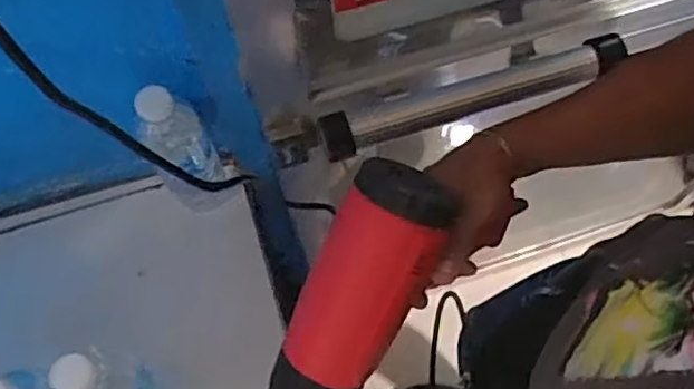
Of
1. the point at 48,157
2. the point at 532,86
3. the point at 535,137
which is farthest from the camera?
the point at 48,157

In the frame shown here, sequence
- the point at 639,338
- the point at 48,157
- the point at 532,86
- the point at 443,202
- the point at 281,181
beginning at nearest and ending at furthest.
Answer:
1. the point at 639,338
2. the point at 443,202
3. the point at 532,86
4. the point at 48,157
5. the point at 281,181

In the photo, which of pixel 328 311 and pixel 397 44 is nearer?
pixel 328 311

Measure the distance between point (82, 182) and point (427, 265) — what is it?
490mm

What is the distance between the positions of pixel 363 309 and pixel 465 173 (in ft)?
0.409

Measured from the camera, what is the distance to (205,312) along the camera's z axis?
0.835m

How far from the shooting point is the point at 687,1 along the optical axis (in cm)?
70.4

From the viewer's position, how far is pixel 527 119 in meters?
0.549

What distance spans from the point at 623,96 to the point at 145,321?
578mm

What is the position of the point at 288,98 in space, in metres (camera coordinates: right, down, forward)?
(-0.055, -0.091, 0.669)

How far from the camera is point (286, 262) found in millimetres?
1156

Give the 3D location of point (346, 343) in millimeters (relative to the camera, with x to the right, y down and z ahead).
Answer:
(0, 102, 480)

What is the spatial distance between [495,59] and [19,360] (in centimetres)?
60.8

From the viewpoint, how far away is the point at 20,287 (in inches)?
31.25

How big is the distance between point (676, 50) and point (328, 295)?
1.033ft

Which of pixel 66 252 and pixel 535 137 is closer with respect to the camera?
pixel 535 137

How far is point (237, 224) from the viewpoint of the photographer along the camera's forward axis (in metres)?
0.812

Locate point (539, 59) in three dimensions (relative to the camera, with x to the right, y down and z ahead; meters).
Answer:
(0.186, -0.131, 0.675)

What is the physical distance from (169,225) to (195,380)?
0.585ft

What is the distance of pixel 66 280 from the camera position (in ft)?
2.631

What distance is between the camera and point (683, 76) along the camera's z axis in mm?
509

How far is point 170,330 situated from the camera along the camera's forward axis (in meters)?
0.830

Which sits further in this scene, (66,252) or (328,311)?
(66,252)
